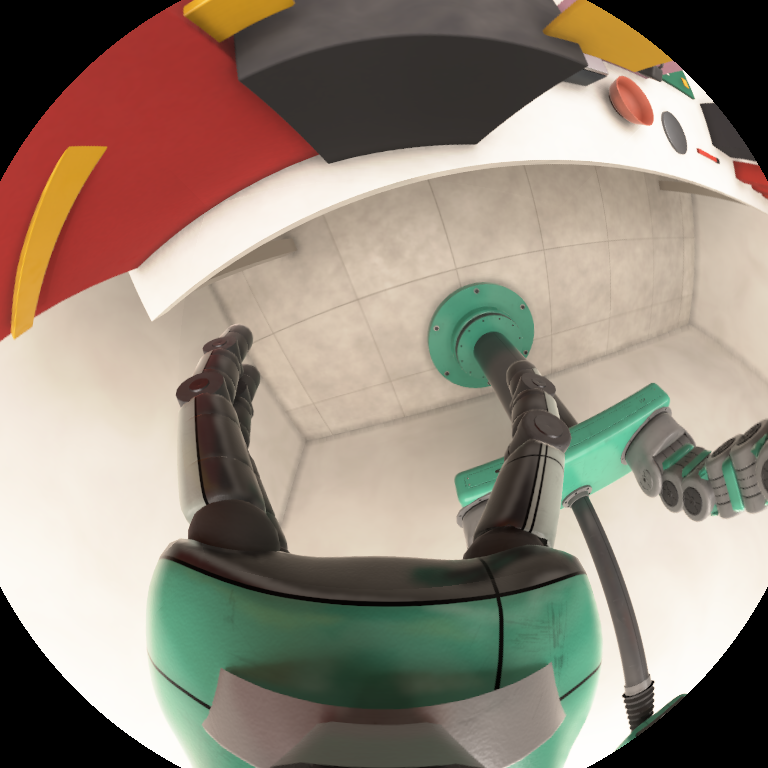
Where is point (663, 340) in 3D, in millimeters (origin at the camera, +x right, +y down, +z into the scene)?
(1933, -301, 1044)

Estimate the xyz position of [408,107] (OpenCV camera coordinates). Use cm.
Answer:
(2.0, -22.8, 12.8)

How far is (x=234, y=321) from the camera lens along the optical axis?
114.7 cm

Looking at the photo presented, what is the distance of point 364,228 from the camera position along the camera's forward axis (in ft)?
3.06

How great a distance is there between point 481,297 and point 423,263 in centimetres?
29.0

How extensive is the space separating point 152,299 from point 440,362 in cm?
113.1

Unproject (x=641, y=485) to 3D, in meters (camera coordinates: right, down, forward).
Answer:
(0.575, 0.227, 0.349)

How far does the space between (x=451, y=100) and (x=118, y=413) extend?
0.98m

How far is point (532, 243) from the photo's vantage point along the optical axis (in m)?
0.93

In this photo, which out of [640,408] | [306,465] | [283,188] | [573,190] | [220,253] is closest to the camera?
[283,188]

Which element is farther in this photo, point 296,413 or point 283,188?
point 296,413

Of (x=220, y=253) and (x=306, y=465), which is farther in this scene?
(x=306, y=465)

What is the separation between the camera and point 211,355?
0.278ft

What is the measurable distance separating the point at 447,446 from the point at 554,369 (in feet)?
2.57

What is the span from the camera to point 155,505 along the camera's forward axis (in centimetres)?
52.5

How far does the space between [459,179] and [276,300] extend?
3.157ft

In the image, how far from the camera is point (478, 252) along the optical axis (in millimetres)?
973

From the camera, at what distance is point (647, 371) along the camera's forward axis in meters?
0.96

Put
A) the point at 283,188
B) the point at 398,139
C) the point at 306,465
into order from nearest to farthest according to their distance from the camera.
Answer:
the point at 398,139 → the point at 283,188 → the point at 306,465

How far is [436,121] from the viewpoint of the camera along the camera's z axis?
0.16 m

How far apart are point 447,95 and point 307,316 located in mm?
1117

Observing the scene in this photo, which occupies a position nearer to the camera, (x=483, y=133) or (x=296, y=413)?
(x=483, y=133)

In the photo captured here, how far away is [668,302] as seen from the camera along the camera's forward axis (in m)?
0.96
